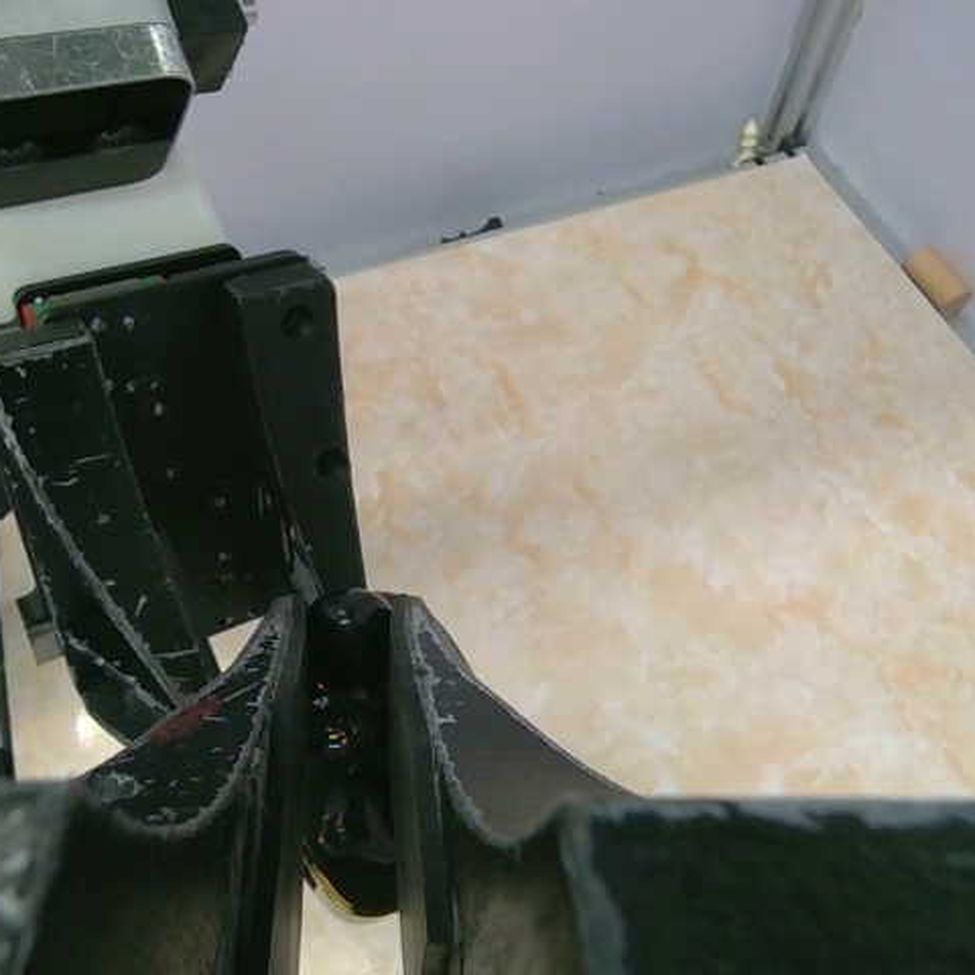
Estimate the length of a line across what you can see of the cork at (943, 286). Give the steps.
Physical size ≈ 5.7 cm
Edge pixels: (910, 253), (963, 306)
Size in the image = √((963 − 910)² + (306 − 253)²) = 75 px
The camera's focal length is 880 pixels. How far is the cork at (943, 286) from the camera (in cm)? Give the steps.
Distance = focal length × physical size ÷ size in the image = 880 × 5.7 ÷ 75 = 66.9 cm
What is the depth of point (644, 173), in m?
0.801
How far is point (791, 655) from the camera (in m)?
0.525
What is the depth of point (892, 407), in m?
0.609
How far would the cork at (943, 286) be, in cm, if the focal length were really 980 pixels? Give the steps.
Distance = focal length × physical size ÷ size in the image = 980 × 5.7 ÷ 75 = 74.5 cm
